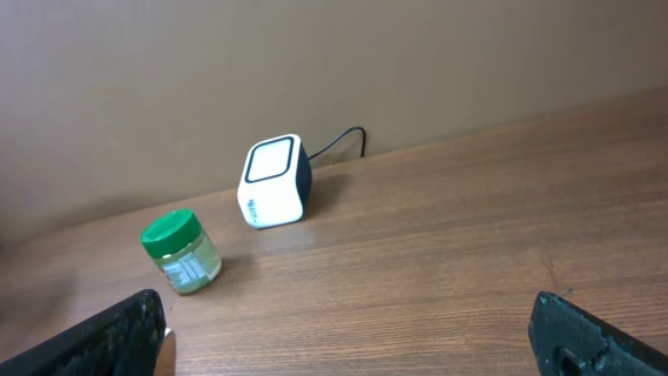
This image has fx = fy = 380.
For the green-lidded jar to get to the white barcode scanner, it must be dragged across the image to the right.
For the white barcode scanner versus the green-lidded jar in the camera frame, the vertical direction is up.
